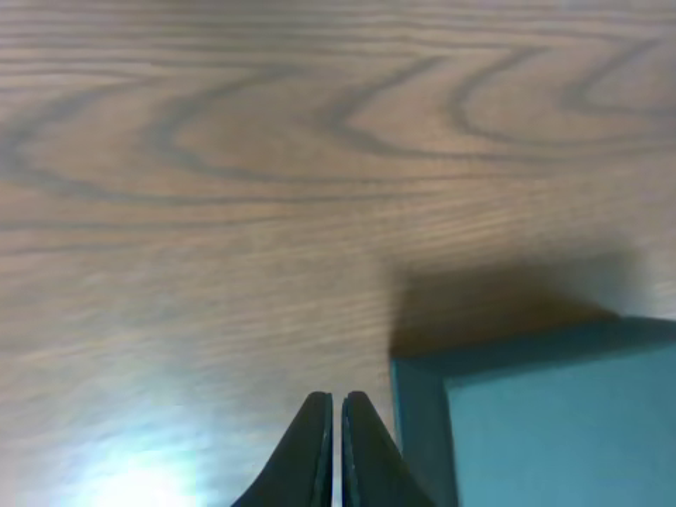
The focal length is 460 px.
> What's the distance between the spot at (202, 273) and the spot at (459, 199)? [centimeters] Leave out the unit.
18.3
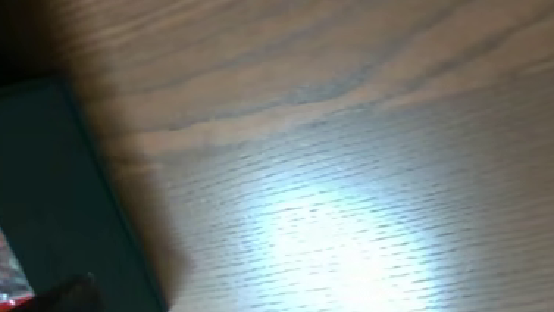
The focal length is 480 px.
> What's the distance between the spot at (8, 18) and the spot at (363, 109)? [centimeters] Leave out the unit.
22.4
